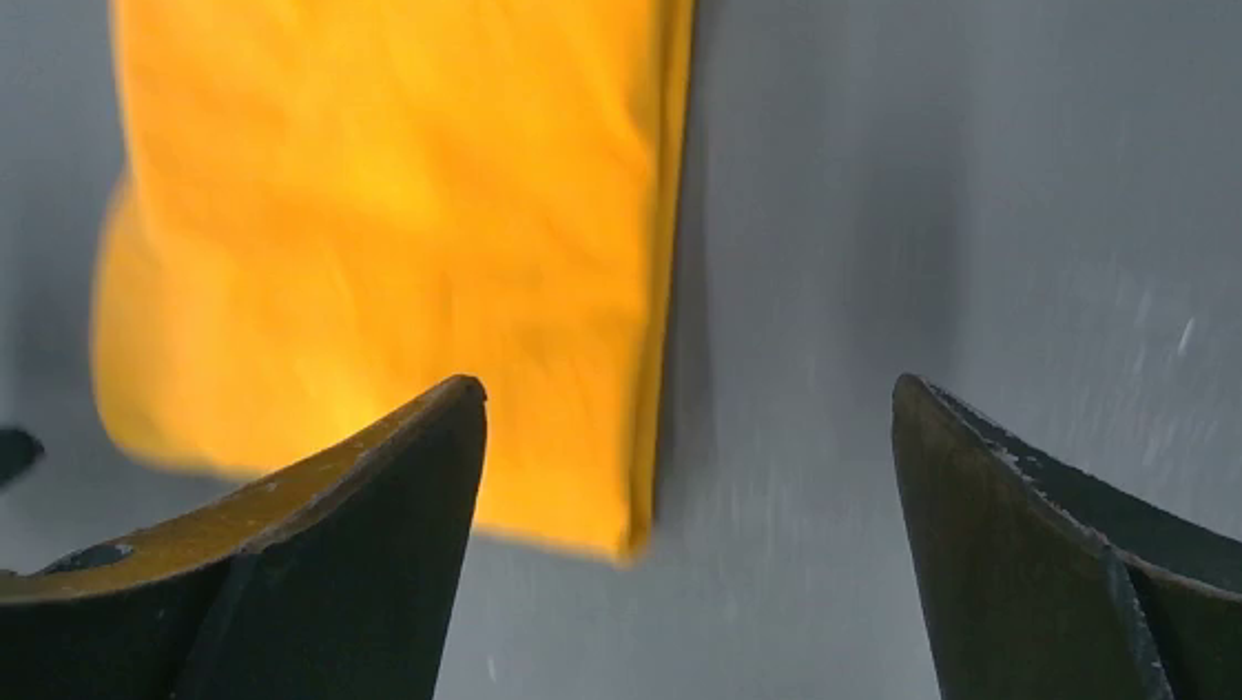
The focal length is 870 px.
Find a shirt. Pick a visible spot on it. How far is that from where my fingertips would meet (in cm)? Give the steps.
Where the fingertips would meet: pixel (686, 395), depth: about 14.9 cm
Shirt: pixel (401, 114), depth: about 22.2 cm
Ahead = object depth - fingertip depth = 22.2 - 14.9 = 7.3 cm
Right of the fingertips: about -7.5 cm
Down from the fingertips: about -6.2 cm
Total distance = sqrt(ahead^2 + right^2 + down^2) = sqrt(7.3^2 + (-7.5)^2 + (-6.2)^2) = 12.2 cm
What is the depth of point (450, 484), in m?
0.127
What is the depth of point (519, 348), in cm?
21.7
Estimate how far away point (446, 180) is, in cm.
22.1
